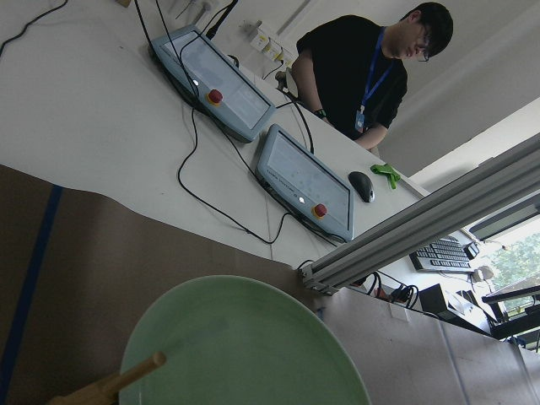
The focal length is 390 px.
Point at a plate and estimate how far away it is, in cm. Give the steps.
Location: (240, 343)
Edge pixels: (129, 340), (337, 340)
Span in pixels = 337 − 129 = 208 px
Physical span ≈ 14.9 cm
Distance from the camera = focal length × physical span / span in pixels = 390 × 14.9 / 208 = 27.9 cm
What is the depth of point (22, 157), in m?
0.531
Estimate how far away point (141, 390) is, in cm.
27.8
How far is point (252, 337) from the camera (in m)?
0.298
